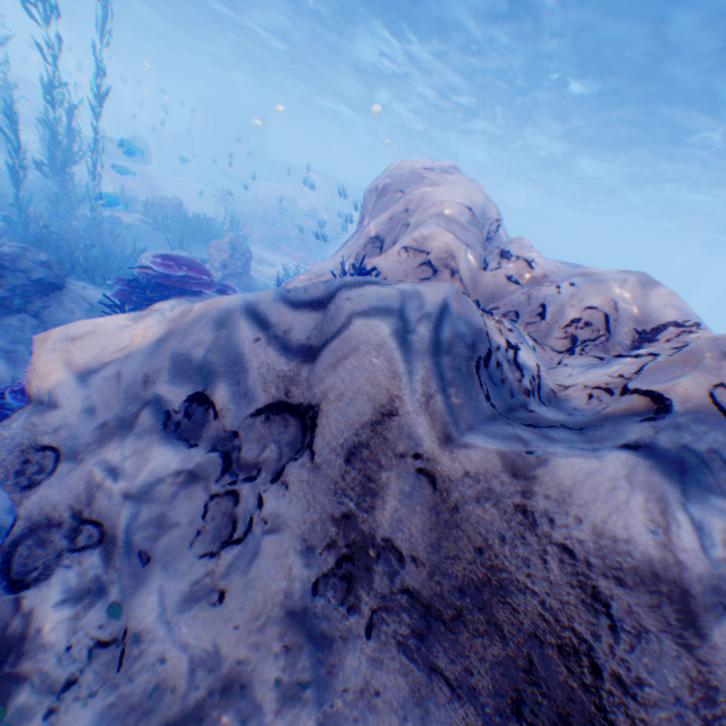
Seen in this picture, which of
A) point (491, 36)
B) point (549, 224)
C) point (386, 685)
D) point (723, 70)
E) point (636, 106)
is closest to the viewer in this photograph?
point (386, 685)

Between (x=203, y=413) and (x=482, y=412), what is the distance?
86.4 inches

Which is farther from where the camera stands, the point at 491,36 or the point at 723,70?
the point at 491,36

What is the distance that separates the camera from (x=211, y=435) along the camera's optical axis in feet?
9.50

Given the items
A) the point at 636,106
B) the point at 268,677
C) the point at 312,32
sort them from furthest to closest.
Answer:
the point at 312,32
the point at 636,106
the point at 268,677

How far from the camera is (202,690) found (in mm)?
1957

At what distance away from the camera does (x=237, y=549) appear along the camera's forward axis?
226cm

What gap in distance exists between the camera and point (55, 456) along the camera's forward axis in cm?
285

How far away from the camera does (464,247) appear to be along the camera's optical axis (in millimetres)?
5180

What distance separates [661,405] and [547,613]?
4.35ft

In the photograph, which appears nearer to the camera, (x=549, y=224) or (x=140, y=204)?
(x=140, y=204)

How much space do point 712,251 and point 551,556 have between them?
203 ft

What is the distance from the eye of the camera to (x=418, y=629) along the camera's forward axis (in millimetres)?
2275

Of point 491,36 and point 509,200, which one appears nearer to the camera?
point 491,36

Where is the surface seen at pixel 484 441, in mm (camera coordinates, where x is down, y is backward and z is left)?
(476, -2193, -737)

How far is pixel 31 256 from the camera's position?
268 inches

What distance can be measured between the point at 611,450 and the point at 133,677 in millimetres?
2925

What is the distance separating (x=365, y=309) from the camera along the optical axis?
8.70 feet

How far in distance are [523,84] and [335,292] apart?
77.1 feet

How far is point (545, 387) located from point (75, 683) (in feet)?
11.7

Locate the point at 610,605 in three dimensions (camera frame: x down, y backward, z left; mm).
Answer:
(1093, -1639, -1119)

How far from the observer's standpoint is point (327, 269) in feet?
22.3

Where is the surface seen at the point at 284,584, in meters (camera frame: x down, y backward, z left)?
(1.28, -2.09, 0.45)
